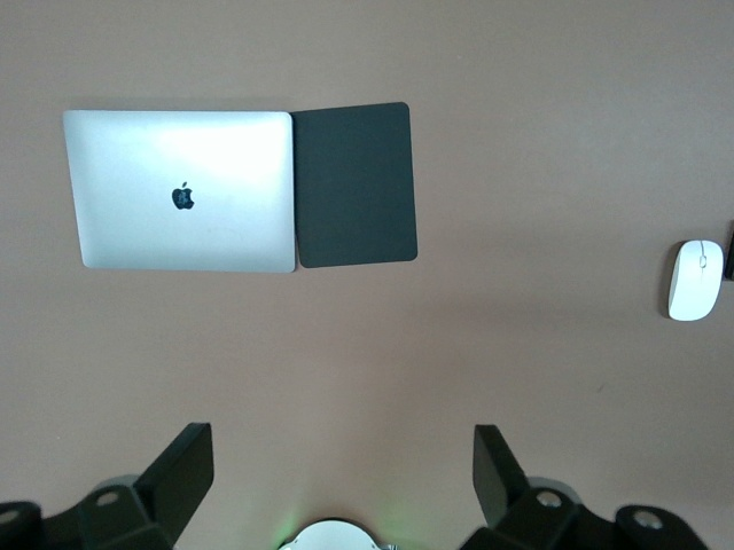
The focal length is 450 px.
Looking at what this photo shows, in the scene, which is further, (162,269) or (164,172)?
(162,269)

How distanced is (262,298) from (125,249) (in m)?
0.201

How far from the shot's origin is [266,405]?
26.59 inches

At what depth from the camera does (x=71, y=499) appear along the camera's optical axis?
72.5 centimetres

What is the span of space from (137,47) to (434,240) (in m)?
0.458

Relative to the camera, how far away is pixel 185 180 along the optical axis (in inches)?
23.17

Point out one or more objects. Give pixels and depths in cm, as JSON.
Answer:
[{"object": "mouse", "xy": [695, 280], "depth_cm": 58.9}, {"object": "laptop", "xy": [181, 191], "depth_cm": 59.3}]

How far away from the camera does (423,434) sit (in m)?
0.680

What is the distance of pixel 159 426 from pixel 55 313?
0.229 m

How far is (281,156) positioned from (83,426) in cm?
53.0

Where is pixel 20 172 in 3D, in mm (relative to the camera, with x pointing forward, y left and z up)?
(603, 480, 147)

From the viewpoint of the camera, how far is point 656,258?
60.8 centimetres

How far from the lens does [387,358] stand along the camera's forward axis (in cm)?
65.2

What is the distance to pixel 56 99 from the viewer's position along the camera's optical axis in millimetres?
580

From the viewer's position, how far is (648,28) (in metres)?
0.543

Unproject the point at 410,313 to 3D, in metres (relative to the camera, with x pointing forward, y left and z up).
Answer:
(0.636, -0.056, -0.048)

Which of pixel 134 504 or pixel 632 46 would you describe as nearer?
pixel 134 504

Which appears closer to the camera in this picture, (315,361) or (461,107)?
(461,107)
